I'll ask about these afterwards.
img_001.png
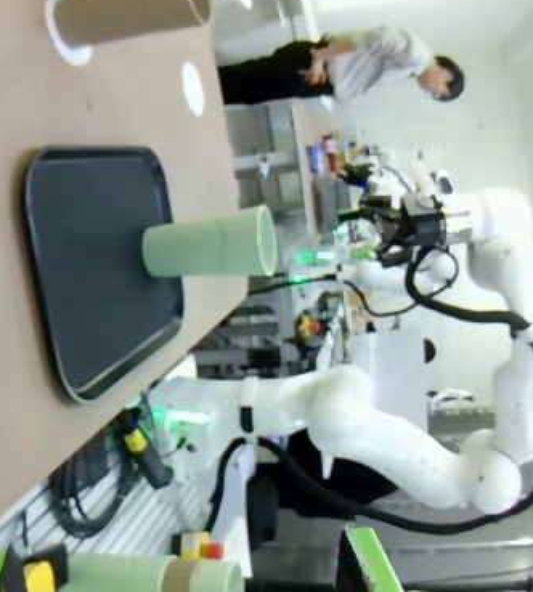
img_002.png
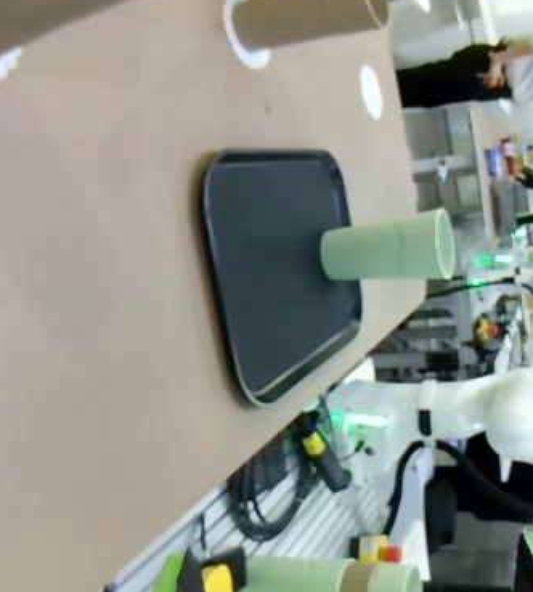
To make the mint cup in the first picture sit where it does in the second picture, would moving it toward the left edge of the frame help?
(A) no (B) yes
A
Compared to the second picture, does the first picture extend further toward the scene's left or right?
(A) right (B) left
A
